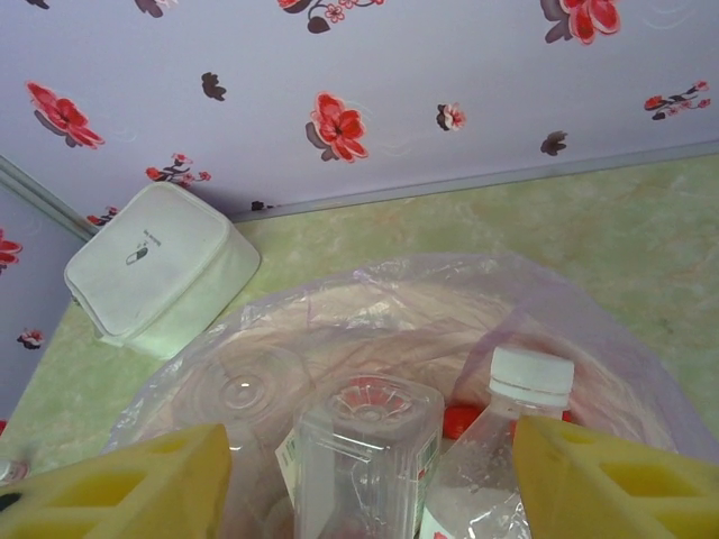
Tell me how far into the scene the spot at pixel 412,303 sits, measured from the camera. Round it.
Answer:
22 centimetres
Tell me how far into the scene the spot at pixel 280,181 sits, measured from the camera. Round it.
Answer:
72 centimetres
Tell me how far into the scene the white cap at pixel 530,376 sits, measured from the camera. Round it.
Answer:
19 centimetres
Tell me how far into the scene the spot at pixel 23,82 sits, measured from the camera. Round it.
Answer:
61 centimetres
Tell me how far into the scene the spot at pixel 340,230 sits, measured from the camera. Round it.
Answer:
66 centimetres
